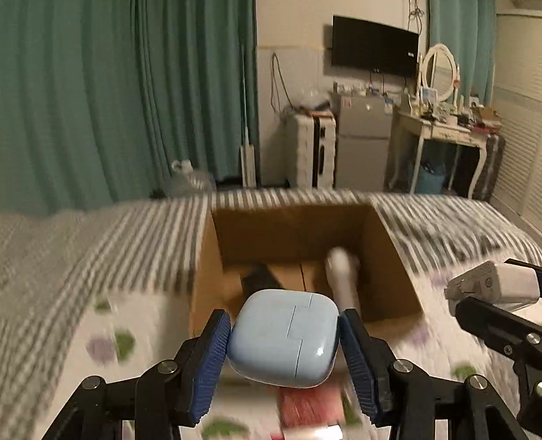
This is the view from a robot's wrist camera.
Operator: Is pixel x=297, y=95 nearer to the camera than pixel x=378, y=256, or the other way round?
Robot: Pixel x=378, y=256
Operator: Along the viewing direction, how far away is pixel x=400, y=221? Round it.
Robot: 19 inches
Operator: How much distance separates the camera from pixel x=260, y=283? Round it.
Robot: 13 inches
